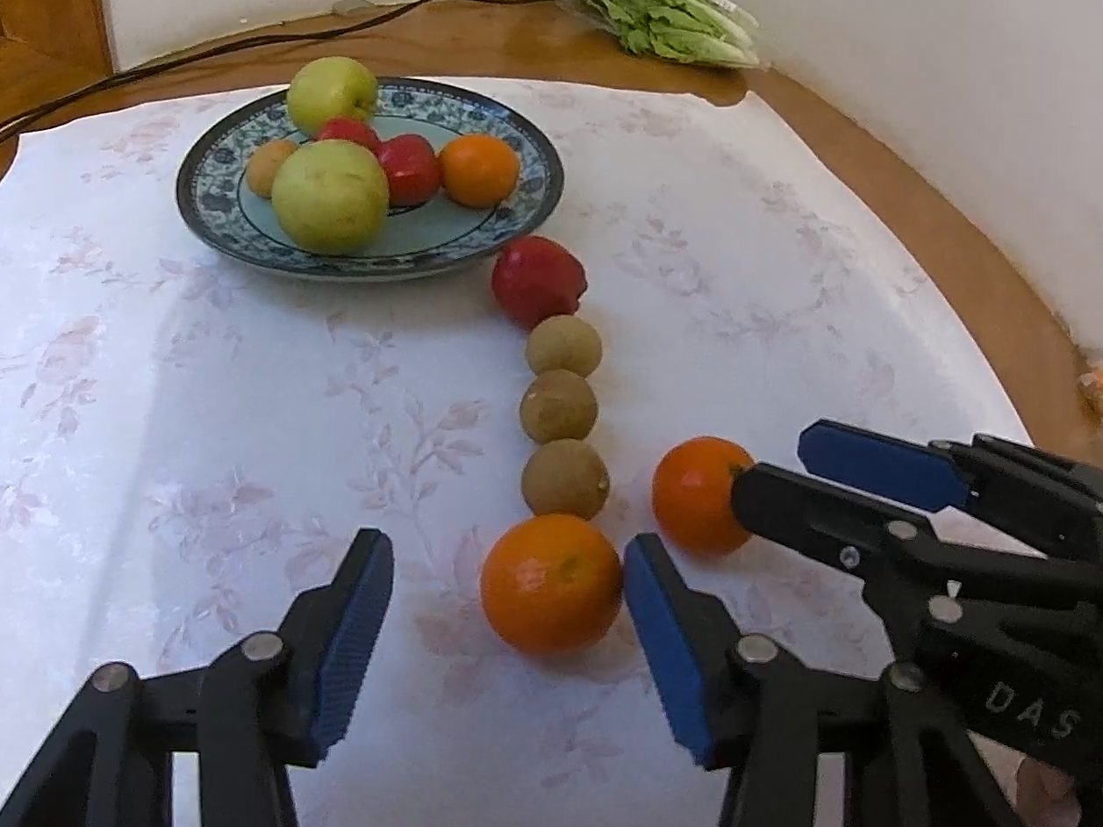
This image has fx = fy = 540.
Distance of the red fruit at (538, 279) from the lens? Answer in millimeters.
176 millimeters

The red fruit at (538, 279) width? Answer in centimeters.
3.2 centimeters

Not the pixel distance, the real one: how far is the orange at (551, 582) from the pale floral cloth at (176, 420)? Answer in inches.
4.9 inches

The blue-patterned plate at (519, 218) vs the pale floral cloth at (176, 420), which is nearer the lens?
The pale floral cloth

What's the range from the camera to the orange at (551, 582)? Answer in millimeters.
113 millimeters

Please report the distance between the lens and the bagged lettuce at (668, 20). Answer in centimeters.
43.0 centimeters

